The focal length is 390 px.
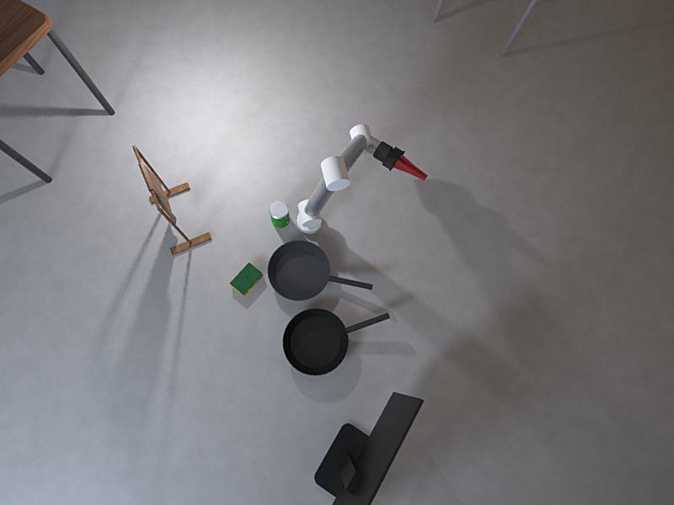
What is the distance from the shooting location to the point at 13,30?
3.948 ft

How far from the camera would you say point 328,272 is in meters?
1.484

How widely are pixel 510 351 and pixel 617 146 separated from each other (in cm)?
113.1

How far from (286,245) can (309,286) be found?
0.184 m

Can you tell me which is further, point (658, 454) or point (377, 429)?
point (658, 454)

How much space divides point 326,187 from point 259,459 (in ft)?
3.117

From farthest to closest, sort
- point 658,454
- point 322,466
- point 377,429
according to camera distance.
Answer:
point 658,454
point 322,466
point 377,429

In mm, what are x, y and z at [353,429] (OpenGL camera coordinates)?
(58, -624, -1358)

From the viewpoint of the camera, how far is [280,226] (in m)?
1.546

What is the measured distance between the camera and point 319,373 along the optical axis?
1.377 m

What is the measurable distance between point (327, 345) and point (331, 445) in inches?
13.36

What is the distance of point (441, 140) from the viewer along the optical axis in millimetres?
1744

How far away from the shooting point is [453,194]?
166.9 cm

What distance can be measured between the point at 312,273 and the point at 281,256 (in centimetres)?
13.7

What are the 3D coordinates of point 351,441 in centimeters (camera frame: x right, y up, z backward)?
(5.1, -66.0, -134.6)

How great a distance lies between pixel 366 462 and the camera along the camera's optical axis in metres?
1.136

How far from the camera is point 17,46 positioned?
1188mm

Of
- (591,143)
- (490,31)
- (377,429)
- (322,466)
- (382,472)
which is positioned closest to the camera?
(382,472)

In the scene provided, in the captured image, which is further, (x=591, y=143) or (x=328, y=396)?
(x=591, y=143)

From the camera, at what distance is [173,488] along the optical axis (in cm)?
127.4

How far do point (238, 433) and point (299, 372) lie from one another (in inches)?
11.32

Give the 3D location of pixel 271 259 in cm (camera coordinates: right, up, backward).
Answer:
(-25.1, -2.8, -148.4)

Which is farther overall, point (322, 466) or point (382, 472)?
point (322, 466)
